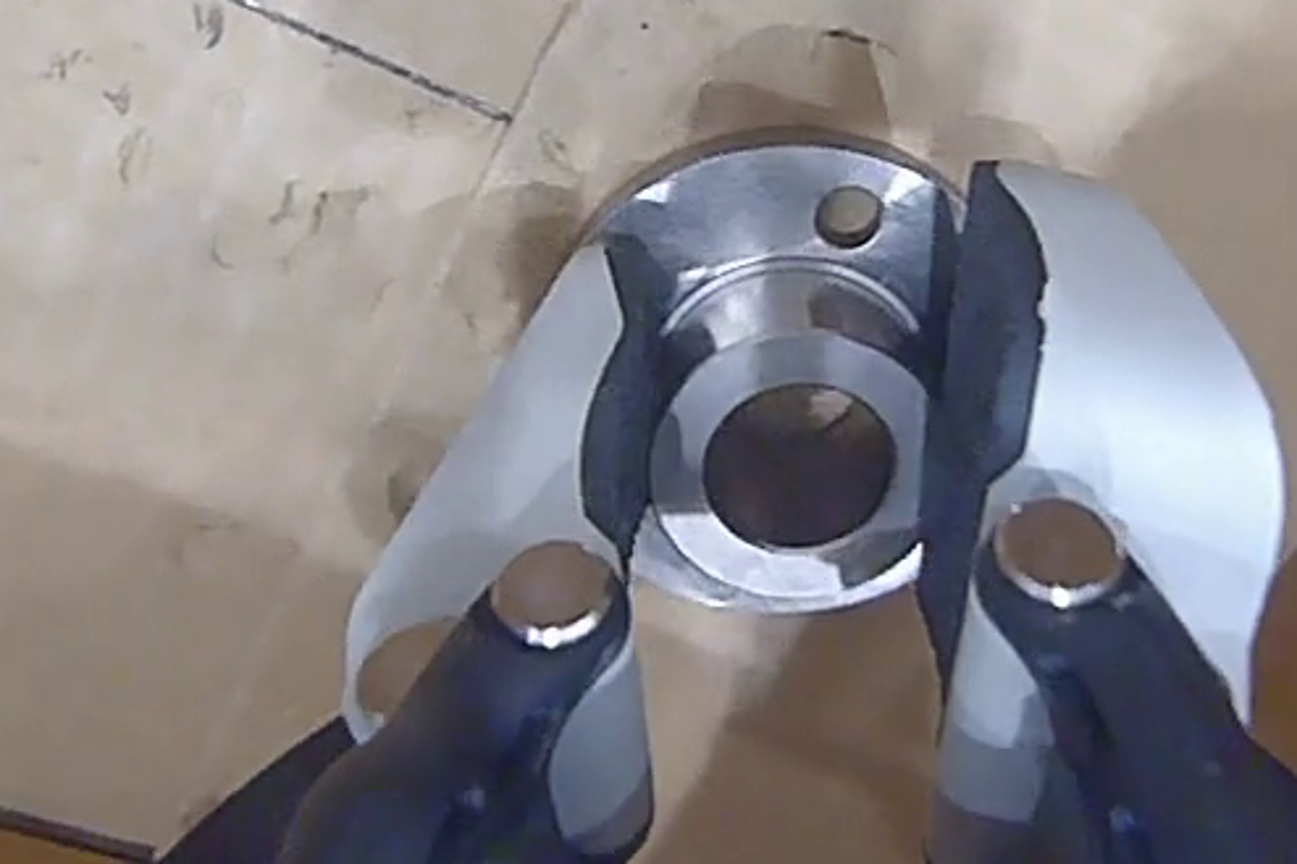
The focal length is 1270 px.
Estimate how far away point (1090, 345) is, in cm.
10.3
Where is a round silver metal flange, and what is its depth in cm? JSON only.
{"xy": [791, 256], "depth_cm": 12.7}
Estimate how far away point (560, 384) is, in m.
0.108
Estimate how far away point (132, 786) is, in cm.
15.7
